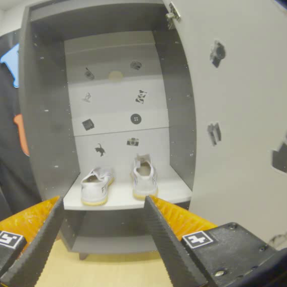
the shoe cabinet at (48, 118) range from camera: 35.3 cm
direct distance the shoe cabinet at (48, 118)–the surface at (154, 62): 42.6 cm
distance from camera to the surface at (55, 95): 39.9 cm
3D dist the surface at (17, 105) to the surface at (98, 204): 77.1 cm
range offset the surface at (154, 62) behind the surface at (227, 203): 31.2 cm
the surface at (13, 199) rearward offset from the surface at (98, 204): 39.2 cm
